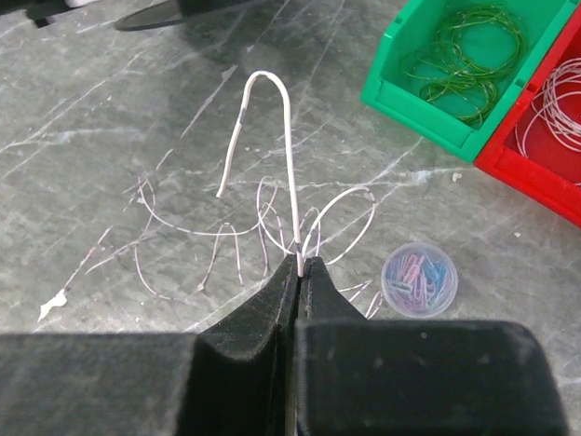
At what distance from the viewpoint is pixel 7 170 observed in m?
0.464

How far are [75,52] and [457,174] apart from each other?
44.9cm

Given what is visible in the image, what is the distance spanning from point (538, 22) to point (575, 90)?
77 millimetres

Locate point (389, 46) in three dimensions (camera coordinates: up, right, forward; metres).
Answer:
(0.147, 0.085, 0.338)

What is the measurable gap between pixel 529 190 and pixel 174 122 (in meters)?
0.356

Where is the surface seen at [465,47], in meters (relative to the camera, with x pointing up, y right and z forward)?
(0.174, 0.179, 0.399)

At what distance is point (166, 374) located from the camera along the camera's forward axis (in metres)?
0.033

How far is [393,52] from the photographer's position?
350mm

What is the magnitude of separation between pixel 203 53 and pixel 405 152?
249 millimetres

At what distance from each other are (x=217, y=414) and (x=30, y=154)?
20.17 inches

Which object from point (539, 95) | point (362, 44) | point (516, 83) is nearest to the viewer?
point (516, 83)

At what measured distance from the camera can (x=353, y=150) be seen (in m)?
0.400

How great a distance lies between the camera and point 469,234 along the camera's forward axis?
364 millimetres

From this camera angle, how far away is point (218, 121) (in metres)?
0.433

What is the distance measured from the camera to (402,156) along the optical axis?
15.37 inches

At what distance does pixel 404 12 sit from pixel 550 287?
273mm

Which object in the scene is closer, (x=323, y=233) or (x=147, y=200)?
(x=323, y=233)

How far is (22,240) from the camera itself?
0.441 meters

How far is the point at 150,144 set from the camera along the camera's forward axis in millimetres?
440

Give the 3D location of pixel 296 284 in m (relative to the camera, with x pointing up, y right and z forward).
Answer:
(-0.018, 0.002, 0.113)

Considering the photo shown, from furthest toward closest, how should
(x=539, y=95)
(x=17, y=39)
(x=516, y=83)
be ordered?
(x=17, y=39), (x=539, y=95), (x=516, y=83)

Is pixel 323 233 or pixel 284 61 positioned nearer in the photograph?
pixel 323 233

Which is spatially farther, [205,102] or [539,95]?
[205,102]
